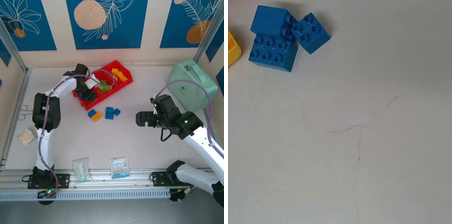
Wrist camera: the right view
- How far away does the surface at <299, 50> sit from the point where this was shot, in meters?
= 0.36
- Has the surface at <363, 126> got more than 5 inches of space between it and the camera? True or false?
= true
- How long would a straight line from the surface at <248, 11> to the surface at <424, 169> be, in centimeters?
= 29
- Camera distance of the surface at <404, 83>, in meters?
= 0.31
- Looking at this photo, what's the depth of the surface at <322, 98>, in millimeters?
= 336
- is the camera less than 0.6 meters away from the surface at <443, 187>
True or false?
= true
